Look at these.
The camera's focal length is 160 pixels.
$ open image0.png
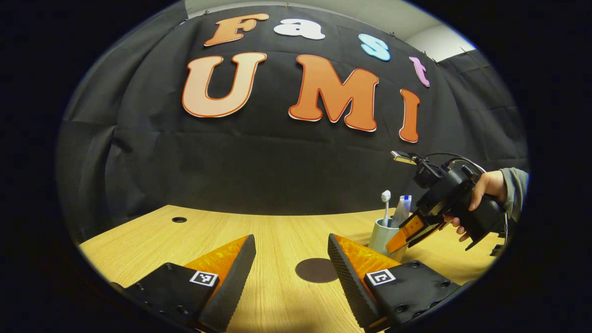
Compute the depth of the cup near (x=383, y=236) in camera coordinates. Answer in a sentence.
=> The distance between the lens and the cup near (x=383, y=236) is 10.9 in.
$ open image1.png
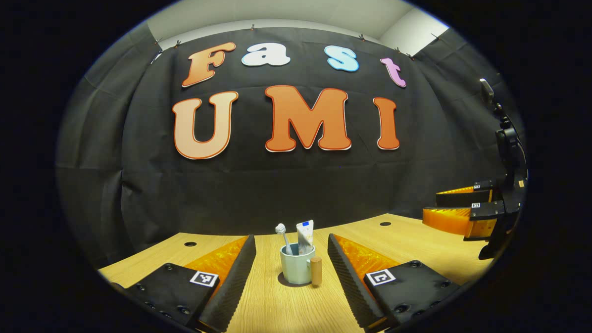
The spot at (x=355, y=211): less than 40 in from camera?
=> Yes
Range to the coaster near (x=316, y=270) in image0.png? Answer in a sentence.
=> The coaster near (x=316, y=270) in image0.png appears at a camera distance of 11.1 in.
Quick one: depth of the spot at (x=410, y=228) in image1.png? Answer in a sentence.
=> The spot at (x=410, y=228) in image1.png lies at roughly 16.8 in from the camera.
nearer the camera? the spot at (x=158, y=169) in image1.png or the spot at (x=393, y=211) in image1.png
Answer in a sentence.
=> Of the spot at (x=158, y=169) in image1.png and the spot at (x=393, y=211) in image1.png, the lower depth value goes to the spot at (x=158, y=169) in image1.png.
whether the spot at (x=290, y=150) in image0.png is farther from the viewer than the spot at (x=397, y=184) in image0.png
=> No
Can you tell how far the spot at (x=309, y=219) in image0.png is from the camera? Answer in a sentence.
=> Looking through the camera, the spot at (x=309, y=219) in image0.png is about 23.3 in away.
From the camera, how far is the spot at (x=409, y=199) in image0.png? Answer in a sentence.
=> The distance from the camera to the spot at (x=409, y=199) in image0.png is 11.0 in.
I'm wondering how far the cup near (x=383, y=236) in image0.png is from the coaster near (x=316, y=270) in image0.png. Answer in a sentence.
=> Measured point to point, the coaster near (x=316, y=270) in image0.png and the cup near (x=383, y=236) in image0.png are 6.8 in apart.
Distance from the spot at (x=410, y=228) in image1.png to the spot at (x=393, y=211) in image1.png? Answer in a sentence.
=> The Euclidean distance from the spot at (x=393, y=211) in image1.png to the spot at (x=410, y=228) in image1.png measures 9.9 in.
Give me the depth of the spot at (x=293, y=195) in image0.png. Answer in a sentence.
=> Relative to the camera, the spot at (x=293, y=195) in image0.png sits at a depth of 23.4 in.
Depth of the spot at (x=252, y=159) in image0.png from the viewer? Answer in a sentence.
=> In camera coordinates, the spot at (x=252, y=159) in image0.png has a depth of 21.0 in.
